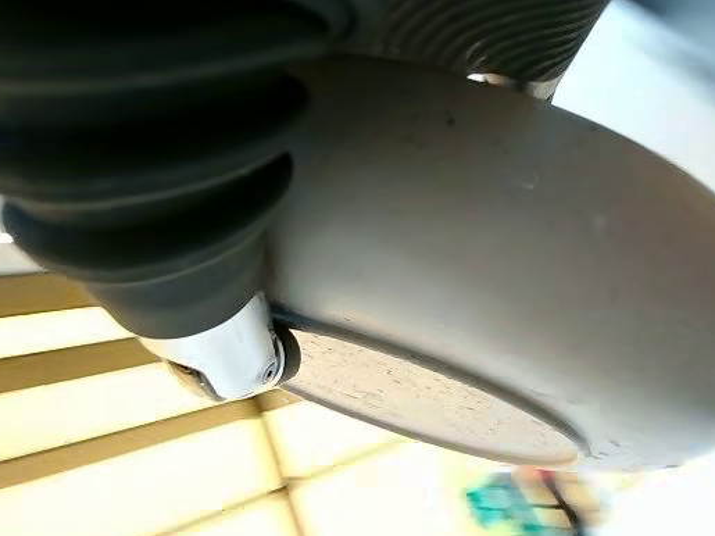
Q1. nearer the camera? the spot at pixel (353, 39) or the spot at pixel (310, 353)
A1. the spot at pixel (353, 39)

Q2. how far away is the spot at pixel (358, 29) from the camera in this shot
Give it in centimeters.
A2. 6.9 cm

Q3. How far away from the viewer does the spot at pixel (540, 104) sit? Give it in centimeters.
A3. 8.0 cm

